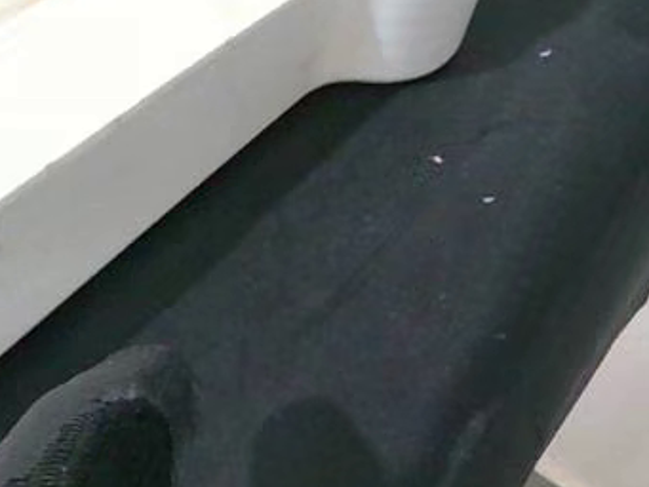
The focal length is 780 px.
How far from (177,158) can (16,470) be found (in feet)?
0.34

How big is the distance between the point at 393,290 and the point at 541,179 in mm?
54

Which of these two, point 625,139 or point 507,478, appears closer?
point 507,478

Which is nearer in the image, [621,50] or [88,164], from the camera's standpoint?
[88,164]

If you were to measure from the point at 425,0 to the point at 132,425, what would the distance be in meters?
0.14

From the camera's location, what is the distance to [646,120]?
215 millimetres

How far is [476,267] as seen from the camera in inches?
6.95

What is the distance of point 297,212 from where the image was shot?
0.594 ft

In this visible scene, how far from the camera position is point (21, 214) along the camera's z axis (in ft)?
0.45

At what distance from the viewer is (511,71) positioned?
21.7 centimetres

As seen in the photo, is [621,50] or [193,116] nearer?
[193,116]

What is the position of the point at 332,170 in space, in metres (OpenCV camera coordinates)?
(0.002, -0.017, 0.190)

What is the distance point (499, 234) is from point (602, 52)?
8.0 centimetres

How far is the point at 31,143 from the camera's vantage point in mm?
135

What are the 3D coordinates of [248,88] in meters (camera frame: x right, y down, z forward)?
(-0.016, -0.034, 0.176)

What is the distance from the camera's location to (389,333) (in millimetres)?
164

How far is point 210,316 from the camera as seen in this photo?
0.538 ft

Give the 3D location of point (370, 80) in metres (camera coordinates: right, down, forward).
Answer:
(0.013, -0.043, 0.207)

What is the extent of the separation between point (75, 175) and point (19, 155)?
0.036 ft

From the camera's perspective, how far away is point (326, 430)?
15.1cm
